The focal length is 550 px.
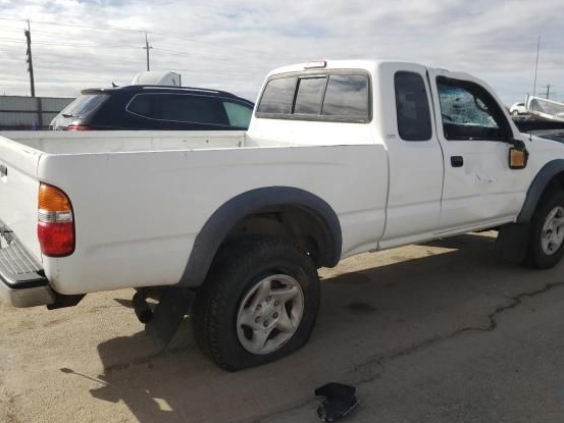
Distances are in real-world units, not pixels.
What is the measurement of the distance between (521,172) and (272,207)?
2.72 metres

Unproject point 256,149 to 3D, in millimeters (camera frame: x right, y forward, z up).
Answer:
(-145, 3098, 353)

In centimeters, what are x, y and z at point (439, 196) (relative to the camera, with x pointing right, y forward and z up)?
(120, 419, 12)

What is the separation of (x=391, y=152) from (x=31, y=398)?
106 inches

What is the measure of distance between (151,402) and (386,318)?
1.95 metres

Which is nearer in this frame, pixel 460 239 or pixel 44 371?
pixel 44 371

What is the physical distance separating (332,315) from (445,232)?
1.13 meters

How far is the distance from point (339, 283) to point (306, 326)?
1.44 m

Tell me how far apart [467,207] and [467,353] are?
1.32 meters

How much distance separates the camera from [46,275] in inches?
104

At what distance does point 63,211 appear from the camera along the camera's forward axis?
253 centimetres

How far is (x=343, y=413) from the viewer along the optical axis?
2.82 meters

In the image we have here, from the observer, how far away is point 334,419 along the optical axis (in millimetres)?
2783

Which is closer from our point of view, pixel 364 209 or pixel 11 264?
pixel 11 264

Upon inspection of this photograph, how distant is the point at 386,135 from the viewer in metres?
3.83

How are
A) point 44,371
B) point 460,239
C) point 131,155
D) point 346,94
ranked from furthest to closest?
1. point 460,239
2. point 346,94
3. point 44,371
4. point 131,155

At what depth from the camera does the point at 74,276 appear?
2.63 meters

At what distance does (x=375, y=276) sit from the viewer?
5187 millimetres

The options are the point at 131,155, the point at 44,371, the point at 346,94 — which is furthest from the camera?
the point at 346,94

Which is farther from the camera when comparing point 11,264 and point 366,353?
point 366,353

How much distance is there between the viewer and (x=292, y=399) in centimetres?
302

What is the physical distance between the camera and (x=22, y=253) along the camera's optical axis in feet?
9.77

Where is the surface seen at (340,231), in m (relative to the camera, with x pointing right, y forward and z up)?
(0.38, 3.56, -0.13)
